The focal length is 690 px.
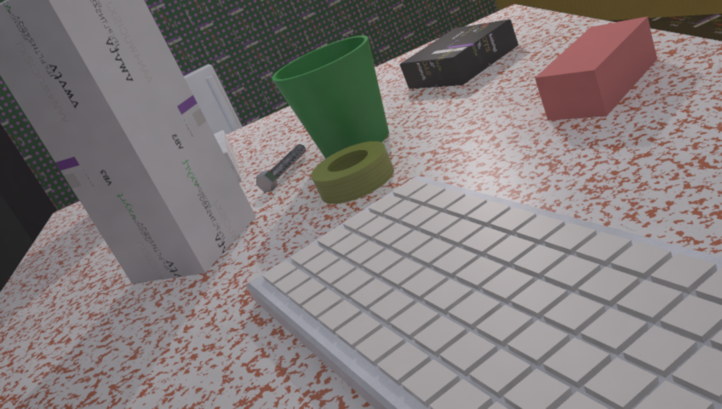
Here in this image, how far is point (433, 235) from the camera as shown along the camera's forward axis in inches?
14.04

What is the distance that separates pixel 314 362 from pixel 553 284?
0.12 metres

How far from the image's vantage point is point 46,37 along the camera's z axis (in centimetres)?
40.9

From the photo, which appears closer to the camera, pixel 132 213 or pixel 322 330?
pixel 322 330

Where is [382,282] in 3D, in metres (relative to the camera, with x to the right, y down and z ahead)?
(0.010, 0.038, 0.331)

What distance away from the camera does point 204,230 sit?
474 millimetres

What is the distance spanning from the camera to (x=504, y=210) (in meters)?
0.35

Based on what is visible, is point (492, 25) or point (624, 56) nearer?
point (624, 56)

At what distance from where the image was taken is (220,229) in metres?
0.49

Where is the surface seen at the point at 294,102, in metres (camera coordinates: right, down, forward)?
(-0.053, -0.081, 0.544)

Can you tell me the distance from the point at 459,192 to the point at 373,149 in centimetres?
12.7

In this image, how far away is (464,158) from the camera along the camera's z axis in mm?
469

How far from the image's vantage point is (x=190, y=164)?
0.47 meters

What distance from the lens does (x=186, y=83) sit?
482mm

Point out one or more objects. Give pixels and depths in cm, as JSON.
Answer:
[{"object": "box", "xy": [459, 54], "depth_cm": 60.7}, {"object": "block", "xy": [597, 70], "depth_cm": 42.8}, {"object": "bolt", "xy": [272, 176], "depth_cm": 56.3}]

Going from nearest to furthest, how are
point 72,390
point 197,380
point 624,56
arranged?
point 197,380, point 72,390, point 624,56

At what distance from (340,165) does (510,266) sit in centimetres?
23.2

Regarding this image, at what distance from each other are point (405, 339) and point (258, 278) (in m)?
0.13
